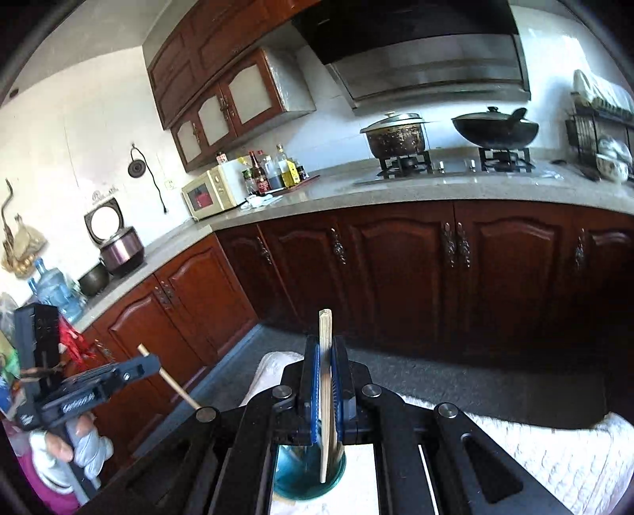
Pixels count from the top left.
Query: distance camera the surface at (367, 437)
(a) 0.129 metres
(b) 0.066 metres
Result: b
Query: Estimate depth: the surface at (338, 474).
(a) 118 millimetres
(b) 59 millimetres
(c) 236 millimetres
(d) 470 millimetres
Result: c
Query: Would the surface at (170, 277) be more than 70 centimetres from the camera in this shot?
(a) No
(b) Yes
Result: b
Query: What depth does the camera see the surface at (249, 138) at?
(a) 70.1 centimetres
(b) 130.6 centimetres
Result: b
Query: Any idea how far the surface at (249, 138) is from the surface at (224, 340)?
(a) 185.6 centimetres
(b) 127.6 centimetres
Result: b
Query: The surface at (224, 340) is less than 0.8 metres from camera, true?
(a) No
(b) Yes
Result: a
